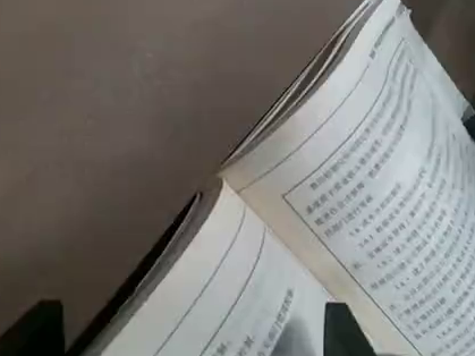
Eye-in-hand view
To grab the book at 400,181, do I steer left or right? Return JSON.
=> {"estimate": "right"}
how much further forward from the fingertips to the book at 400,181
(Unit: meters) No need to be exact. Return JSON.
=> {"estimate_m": 0.04}
